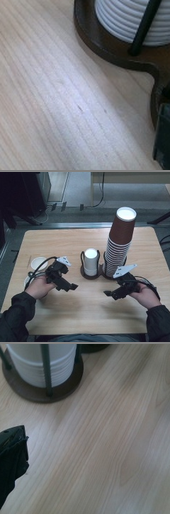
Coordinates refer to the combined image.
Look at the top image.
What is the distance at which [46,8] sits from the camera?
0.227 metres

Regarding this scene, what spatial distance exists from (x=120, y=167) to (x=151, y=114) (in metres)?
0.042

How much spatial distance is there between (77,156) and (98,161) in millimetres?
14

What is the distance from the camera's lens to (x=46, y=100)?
18.5 centimetres

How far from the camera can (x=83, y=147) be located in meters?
0.170

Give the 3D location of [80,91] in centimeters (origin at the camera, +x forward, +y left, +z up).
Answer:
(19.0, 0.4, -0.5)

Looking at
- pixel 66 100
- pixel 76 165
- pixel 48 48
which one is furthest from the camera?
pixel 48 48

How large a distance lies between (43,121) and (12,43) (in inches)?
2.87

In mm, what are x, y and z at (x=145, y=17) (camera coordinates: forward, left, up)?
(167, -35, 40)

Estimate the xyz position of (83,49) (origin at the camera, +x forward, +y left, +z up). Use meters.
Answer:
(0.208, 0.002, 0.027)

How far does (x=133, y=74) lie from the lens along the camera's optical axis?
0.200 m

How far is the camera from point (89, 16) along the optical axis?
21.1 cm

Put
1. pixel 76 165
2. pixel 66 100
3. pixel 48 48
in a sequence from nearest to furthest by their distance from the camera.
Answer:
pixel 76 165
pixel 66 100
pixel 48 48

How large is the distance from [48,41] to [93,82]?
51mm

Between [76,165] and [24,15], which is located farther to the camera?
[24,15]

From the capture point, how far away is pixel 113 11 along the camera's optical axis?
186 mm

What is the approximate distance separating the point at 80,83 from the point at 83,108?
0.020 meters

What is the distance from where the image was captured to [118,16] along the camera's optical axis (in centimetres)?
18.5

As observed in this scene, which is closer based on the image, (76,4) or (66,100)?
(66,100)

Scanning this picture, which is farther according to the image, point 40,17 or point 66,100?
point 40,17

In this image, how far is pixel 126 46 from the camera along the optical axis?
0.198 m

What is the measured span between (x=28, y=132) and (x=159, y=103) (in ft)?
0.289

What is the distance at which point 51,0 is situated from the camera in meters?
0.232
